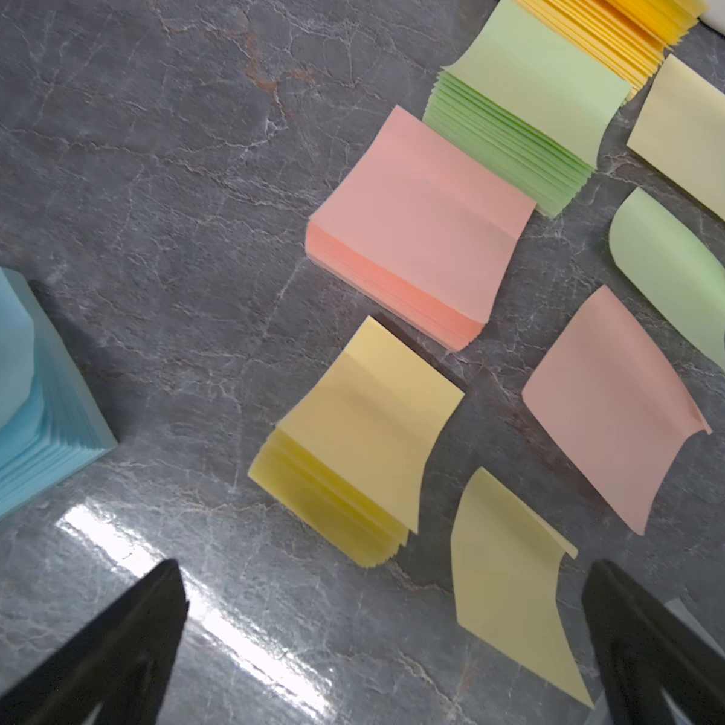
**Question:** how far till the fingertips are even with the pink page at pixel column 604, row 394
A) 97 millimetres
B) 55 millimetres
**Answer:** A) 97 millimetres

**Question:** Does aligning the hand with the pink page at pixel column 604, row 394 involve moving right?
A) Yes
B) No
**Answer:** A) Yes

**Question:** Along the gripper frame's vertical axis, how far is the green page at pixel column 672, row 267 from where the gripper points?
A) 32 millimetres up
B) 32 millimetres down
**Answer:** A) 32 millimetres up

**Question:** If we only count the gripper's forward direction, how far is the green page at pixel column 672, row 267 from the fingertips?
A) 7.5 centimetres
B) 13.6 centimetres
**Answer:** B) 13.6 centimetres

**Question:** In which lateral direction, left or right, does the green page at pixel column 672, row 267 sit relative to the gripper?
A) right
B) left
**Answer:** A) right

